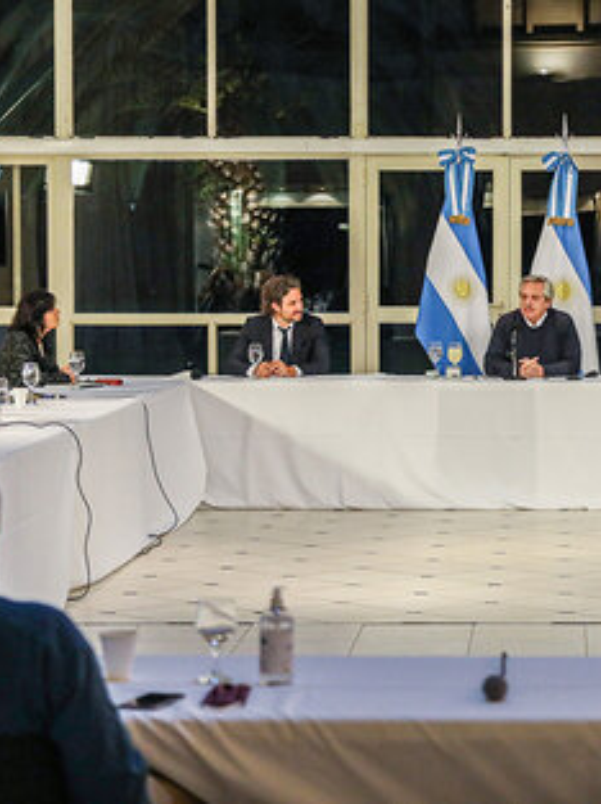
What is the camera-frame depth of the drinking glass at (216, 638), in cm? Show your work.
Edge pixels: (215, 599), (215, 684)
Physical span across the view ≈ 15.4 cm
Apparent span = 684 − 599 = 85 px
Focal length ≈ 1880 px
Distance from the camera = focal length × physical span ÷ apparent span = 1880 × 15.4 ÷ 85 = 340.6 cm
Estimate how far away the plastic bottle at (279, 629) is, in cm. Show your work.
Edge pixels: (277, 585), (276, 686)
Physical span across the view ≈ 16.8 cm
Apparent span = √((277 − 276)² + (686 − 585)²) = 101 px
Distance from the camera = focal length × physical span ÷ apparent span = 1880 × 16.8 ÷ 101 = 312.7 cm
